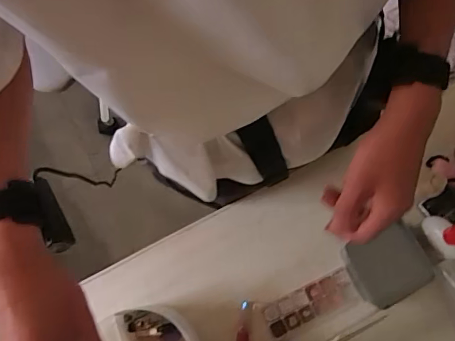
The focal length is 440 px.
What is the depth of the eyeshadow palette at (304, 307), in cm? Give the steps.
Endpoints: (267, 324), (351, 282)
Physical size ~ 12.7 cm
Size in pixels = sqrt((351 - 267)**2 + (324 - 282)**2) = 94 px
Distance = focal length * physical size / size in pixels = 440 * 12.7 / 94 = 59.4 cm
